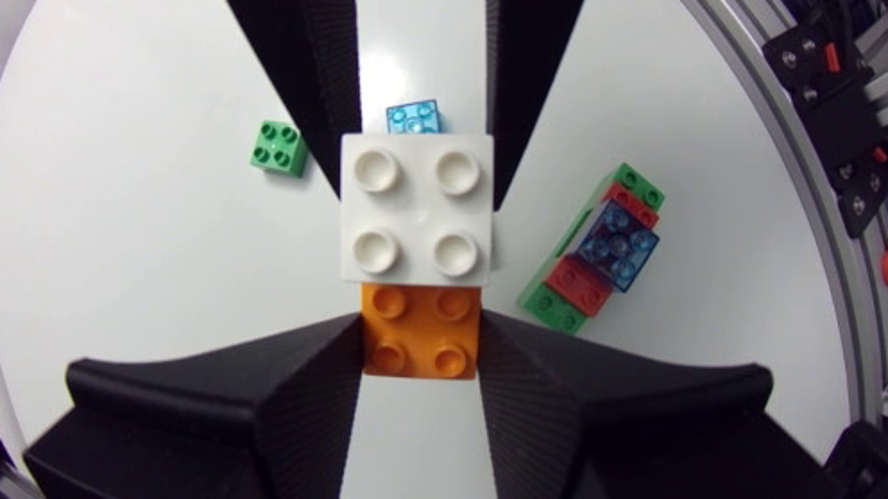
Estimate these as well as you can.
- Which direction, left or right as seen in the image, should the small green brick at (278, 151) be nudged to get it closer to the white square?
- Right
- If objects are stored in an array ordered by image column, with index 0 at the left, which gets index 0: the small green brick at (278, 151) or the white square?
- The small green brick
- Suppose a radar at the camera lens pinged once. Would the echo off the white square arrive before the echo off the small green brick at (278, 151)?
- Yes
- With one ping from a sonar on the camera, would it pick up the echo off the orange brick at (421, 317) after the one off the small green brick at (278, 151)?
- No
- Reading the picture as a north-up map, is the orange brick at (421, 317) further north than the white square?
- No
- Compared with the white square, does the orange brick at (421, 317) have more room between it and the photo's bottom edge?
- No
